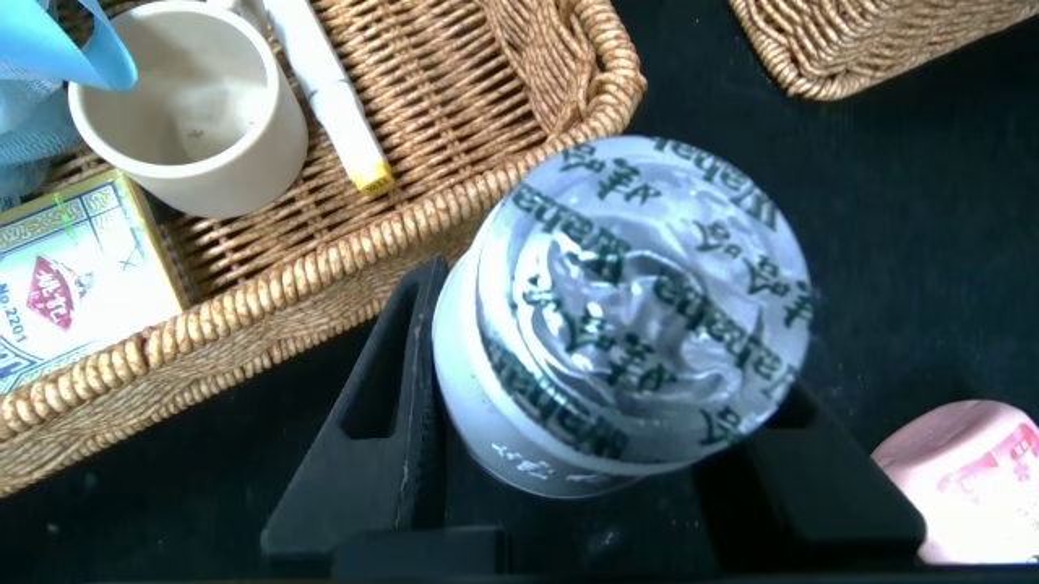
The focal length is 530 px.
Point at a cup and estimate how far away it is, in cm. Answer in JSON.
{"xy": [187, 106], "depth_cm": 17.3}
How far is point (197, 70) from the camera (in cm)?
16.8
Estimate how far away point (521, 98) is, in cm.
19.8
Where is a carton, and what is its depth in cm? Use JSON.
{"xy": [81, 268], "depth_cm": 15.2}
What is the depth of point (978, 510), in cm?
16.3
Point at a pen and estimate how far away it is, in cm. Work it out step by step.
Position in the image: (325, 90)
Edges: (308, 102), (349, 82)
Size in pixels = √((349 − 308)² + (102 − 82)²) = 46 px
Physical size ≈ 1.6 cm
Distance from the camera = focal length × physical size ÷ size in pixels = 530 × 1.6 ÷ 46 = 18.4 cm
